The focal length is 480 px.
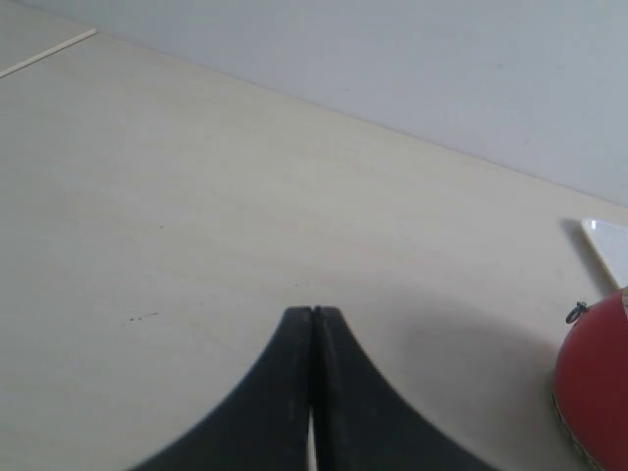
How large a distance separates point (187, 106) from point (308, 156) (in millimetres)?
152

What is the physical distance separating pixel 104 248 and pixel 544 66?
52.3 cm

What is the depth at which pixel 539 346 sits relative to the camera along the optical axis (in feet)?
1.315

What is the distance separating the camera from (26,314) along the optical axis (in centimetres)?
29.6

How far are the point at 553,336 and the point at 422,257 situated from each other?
4.98 inches

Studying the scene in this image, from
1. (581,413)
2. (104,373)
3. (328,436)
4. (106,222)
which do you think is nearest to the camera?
(328,436)

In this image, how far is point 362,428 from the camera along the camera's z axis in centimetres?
6.8

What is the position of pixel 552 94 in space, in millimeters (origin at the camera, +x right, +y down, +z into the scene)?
(295, -146, 599)

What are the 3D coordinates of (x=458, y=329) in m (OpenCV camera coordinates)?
(0.118, 0.093, 0.390)

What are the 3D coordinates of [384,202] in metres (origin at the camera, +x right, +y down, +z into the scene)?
(0.076, -0.012, 0.511)

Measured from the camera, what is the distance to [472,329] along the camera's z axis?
0.395 m

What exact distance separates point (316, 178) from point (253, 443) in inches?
17.95

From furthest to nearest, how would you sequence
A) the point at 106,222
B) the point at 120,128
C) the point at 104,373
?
the point at 120,128 > the point at 106,222 > the point at 104,373

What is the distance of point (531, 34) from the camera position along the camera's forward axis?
562 millimetres

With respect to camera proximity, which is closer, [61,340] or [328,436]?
[328,436]

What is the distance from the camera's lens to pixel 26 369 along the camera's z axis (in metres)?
0.269

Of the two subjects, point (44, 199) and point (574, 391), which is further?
point (44, 199)

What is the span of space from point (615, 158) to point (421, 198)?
292 mm

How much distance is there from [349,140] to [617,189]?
1.228ft

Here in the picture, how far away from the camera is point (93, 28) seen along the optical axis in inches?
25.58

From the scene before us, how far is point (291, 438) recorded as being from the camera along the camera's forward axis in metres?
0.065

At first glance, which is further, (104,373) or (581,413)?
(581,413)

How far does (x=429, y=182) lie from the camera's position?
1.891 ft
